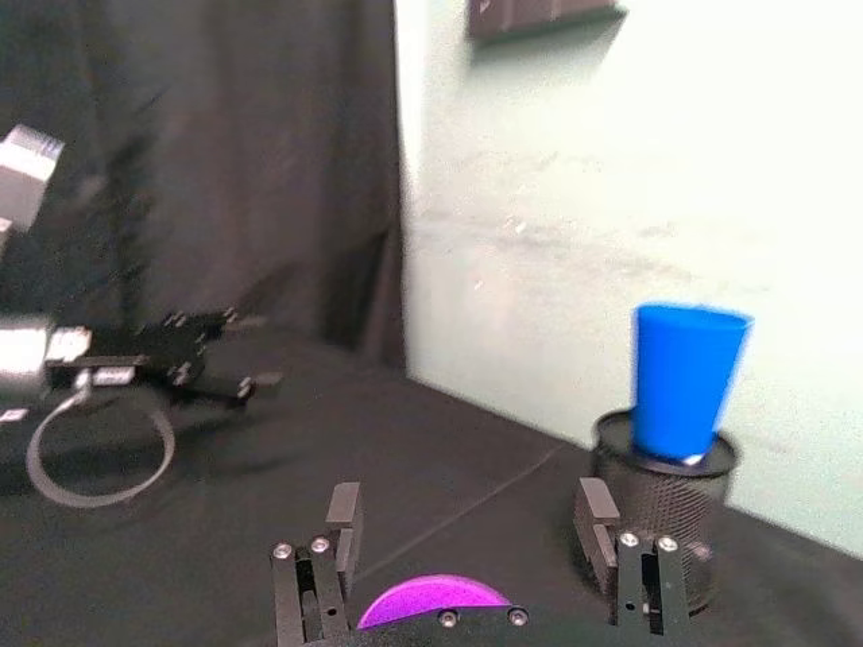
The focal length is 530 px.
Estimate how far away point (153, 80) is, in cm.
75.8
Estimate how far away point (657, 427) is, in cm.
31.0
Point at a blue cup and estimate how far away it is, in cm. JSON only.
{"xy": [688, 344], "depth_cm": 28.6}
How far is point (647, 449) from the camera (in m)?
0.317
